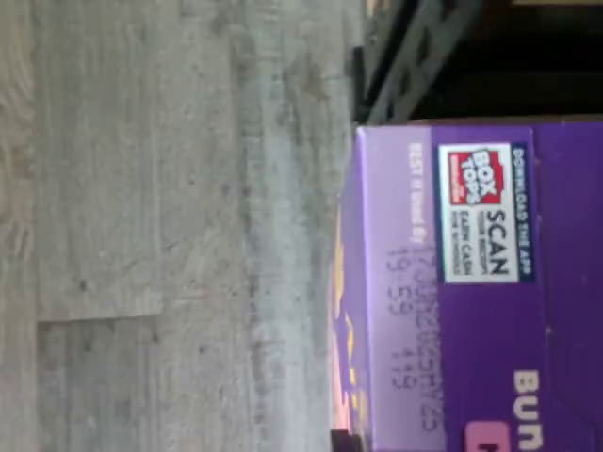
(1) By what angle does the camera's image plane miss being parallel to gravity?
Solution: Approximately 83 degrees.
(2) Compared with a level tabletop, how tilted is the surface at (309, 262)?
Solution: Approximately 0 degrees.
